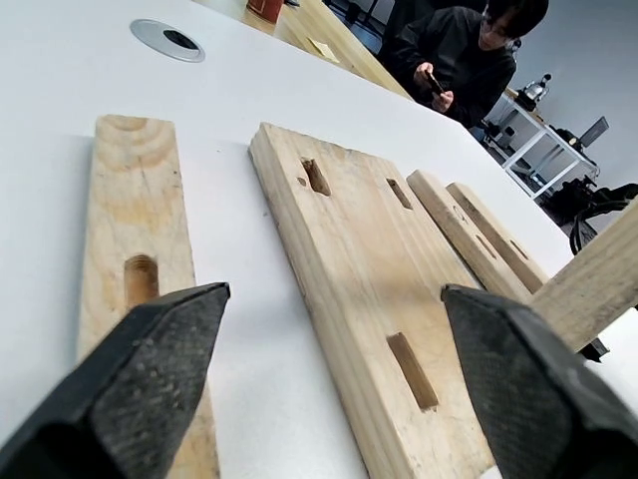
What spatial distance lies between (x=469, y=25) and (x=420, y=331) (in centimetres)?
147.3

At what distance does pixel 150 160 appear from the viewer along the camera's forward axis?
15.4 cm

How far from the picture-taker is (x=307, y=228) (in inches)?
6.75

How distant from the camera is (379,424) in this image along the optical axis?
128 millimetres

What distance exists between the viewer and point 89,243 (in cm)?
11.7

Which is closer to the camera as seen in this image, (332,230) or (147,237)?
(147,237)

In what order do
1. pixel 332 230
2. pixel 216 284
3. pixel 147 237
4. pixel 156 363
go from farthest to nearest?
pixel 332 230 > pixel 147 237 > pixel 216 284 > pixel 156 363

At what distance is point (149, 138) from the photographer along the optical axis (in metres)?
0.16

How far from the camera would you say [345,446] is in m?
0.14

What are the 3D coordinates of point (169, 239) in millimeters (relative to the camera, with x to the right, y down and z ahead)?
(-70, -10, 134)

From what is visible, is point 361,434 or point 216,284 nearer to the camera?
point 216,284

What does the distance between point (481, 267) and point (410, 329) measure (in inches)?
6.20

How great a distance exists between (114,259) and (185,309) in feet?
0.23

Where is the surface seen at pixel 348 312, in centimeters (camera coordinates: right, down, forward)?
(1.0, 2.5, 14.8)

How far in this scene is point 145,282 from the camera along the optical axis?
0.407ft

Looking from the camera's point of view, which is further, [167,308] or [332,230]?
[332,230]

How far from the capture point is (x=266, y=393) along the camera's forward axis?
0.14 m

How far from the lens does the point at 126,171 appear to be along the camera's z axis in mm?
144

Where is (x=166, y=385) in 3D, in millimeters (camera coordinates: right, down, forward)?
(-34, 26, 64)

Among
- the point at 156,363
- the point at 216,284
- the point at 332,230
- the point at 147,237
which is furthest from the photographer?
the point at 332,230

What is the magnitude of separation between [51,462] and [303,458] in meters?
0.10

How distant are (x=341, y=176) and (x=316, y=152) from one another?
0.03 meters

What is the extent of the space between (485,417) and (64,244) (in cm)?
17.0
